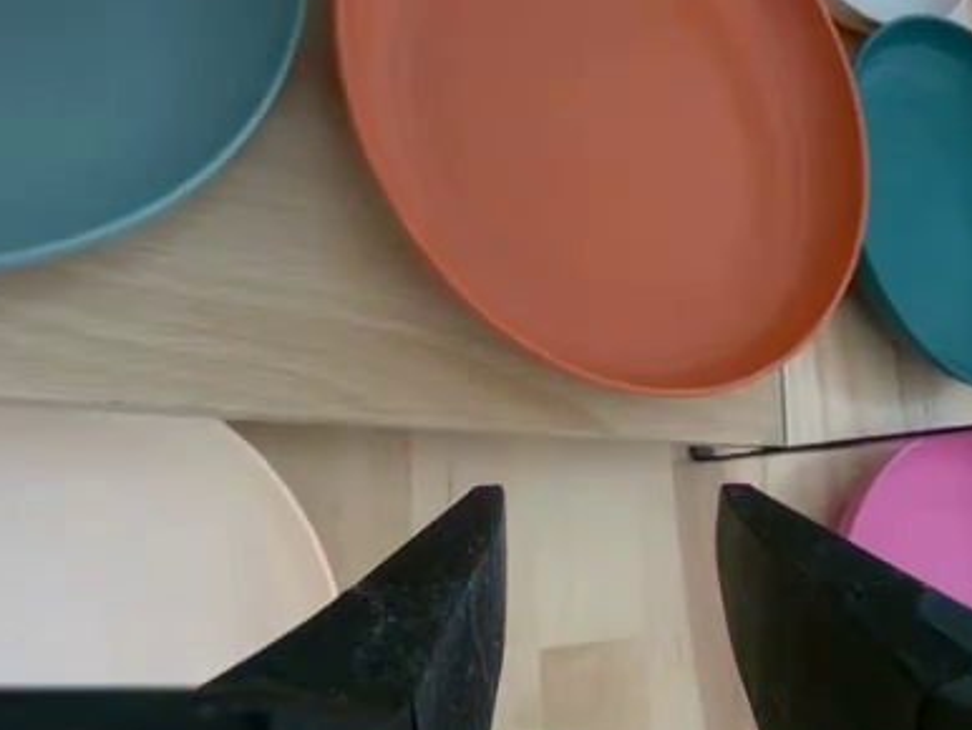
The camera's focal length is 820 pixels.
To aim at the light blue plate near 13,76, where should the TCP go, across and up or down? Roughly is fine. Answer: 142 mm left, then 54 mm up
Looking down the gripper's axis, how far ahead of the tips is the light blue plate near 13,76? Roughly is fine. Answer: 117 mm
